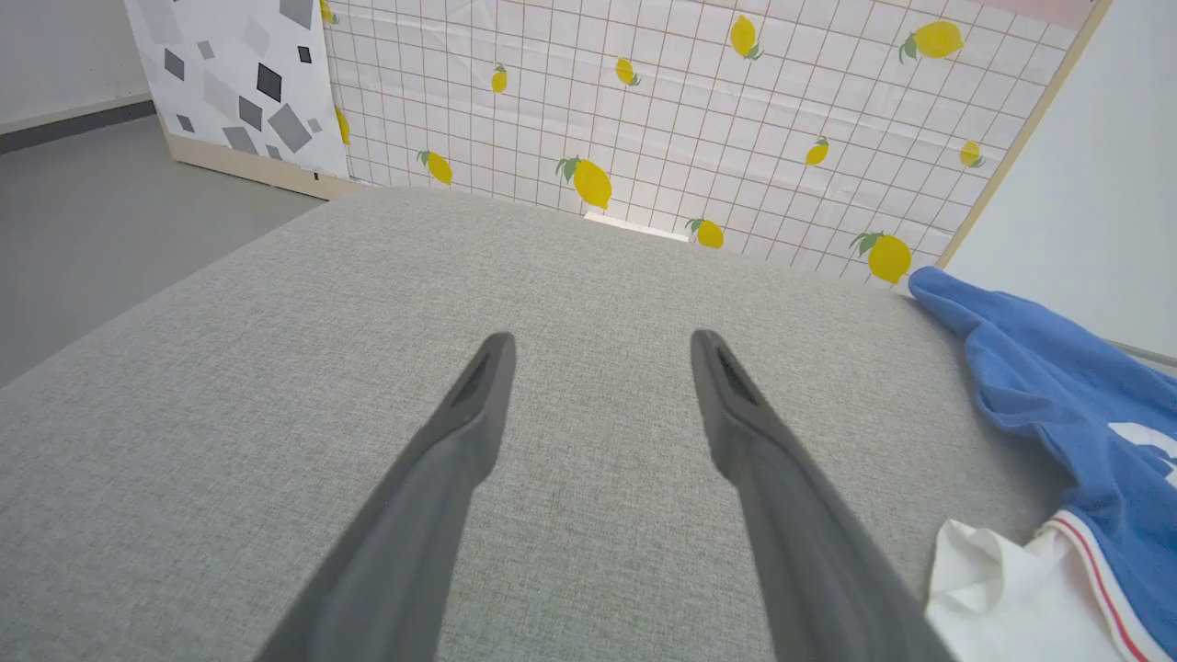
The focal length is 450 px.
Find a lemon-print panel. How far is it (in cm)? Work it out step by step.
Position in the image: (645, 93)
Edges: (349, 142), (1023, 142)
Apparent size = 1023 − 349 = 674 px
Actual size ≈ 124.8 cm
Distance = focal length × actual size ÷ apparent size = 450 × 124.8 ÷ 674 = 83.3 cm
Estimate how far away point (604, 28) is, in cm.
73.8
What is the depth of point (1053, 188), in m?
0.856
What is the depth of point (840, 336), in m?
0.301
